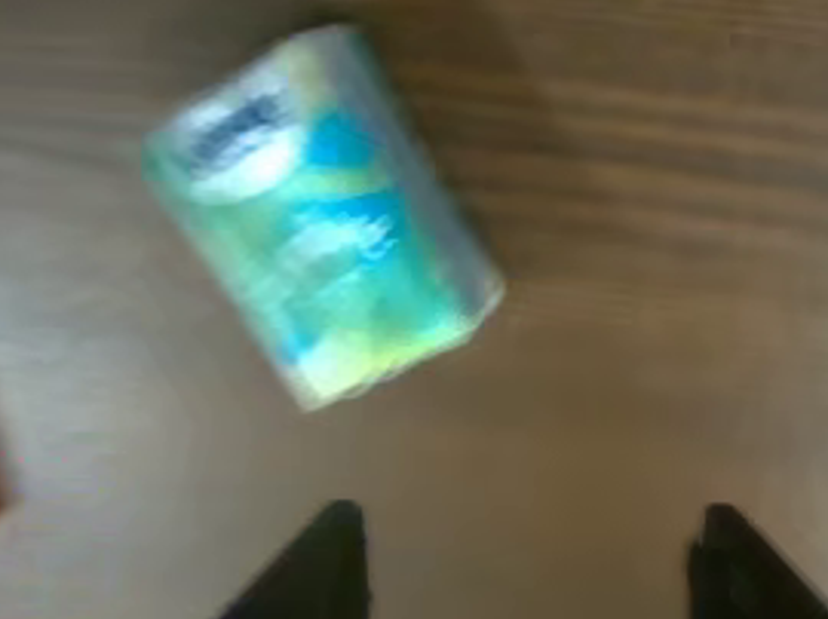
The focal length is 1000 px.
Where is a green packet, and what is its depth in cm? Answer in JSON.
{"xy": [292, 179], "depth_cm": 21.1}
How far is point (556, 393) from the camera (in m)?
0.251
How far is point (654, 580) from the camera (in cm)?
26.4
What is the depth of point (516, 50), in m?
0.223
